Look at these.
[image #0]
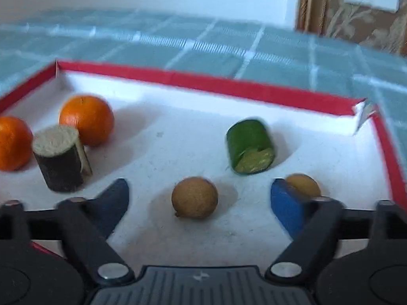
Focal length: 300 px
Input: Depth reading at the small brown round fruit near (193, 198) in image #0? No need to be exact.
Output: About 6 inches
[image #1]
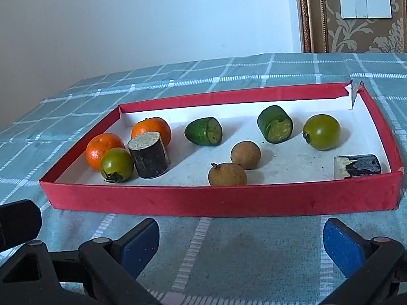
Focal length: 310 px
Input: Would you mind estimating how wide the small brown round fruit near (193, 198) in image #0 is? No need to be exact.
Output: About 1 inch
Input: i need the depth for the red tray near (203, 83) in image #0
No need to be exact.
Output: About 10 inches
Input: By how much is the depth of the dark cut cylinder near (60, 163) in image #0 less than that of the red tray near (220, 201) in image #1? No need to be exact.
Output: 2 inches
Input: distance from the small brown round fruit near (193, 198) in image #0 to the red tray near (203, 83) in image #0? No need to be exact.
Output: About 5 inches
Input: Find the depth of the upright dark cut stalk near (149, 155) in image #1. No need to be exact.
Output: About 11 inches
